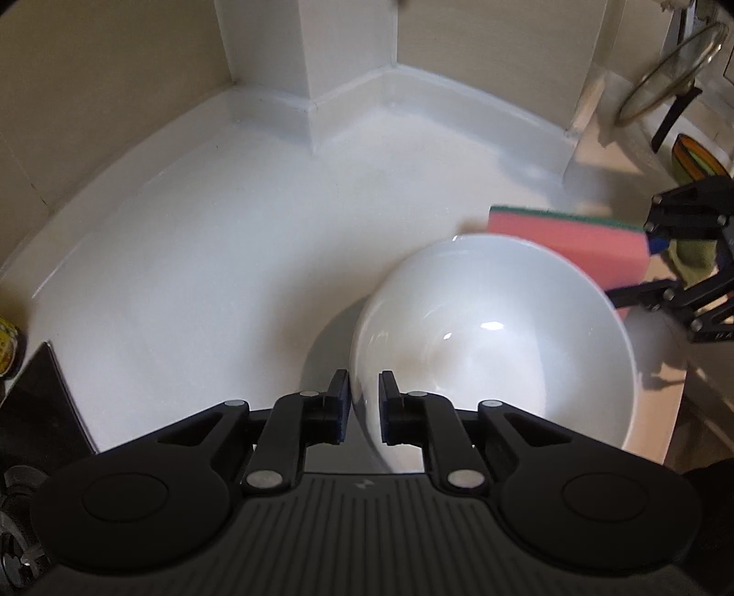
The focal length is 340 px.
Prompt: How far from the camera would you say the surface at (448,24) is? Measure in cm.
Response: 27.9 centimeters

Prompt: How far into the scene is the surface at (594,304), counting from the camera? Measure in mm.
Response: 153 millimeters

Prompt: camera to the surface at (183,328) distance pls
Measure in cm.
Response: 24.5 centimeters

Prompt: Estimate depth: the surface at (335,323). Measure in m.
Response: 0.247 meters

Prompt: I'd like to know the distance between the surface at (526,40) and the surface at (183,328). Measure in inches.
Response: 16.2 inches

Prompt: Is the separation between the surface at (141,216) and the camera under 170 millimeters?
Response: nope

